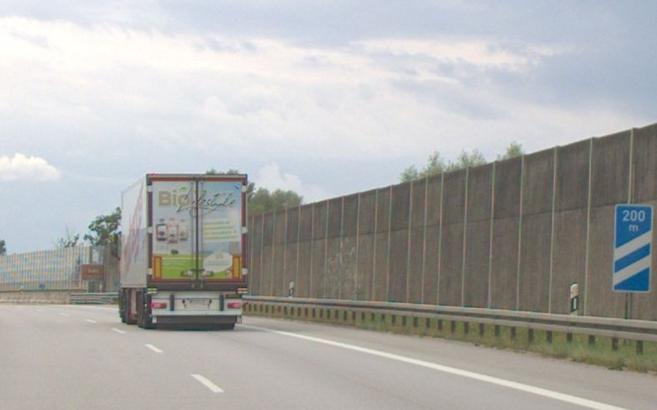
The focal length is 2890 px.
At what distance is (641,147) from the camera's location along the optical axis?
188 ft

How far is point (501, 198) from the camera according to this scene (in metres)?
74.2

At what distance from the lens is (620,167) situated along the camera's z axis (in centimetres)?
5934

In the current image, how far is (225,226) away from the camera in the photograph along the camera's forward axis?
2872 inches

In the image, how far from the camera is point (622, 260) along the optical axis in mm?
58827

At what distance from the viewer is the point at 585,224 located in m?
63.0

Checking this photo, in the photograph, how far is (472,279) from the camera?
78.2 metres
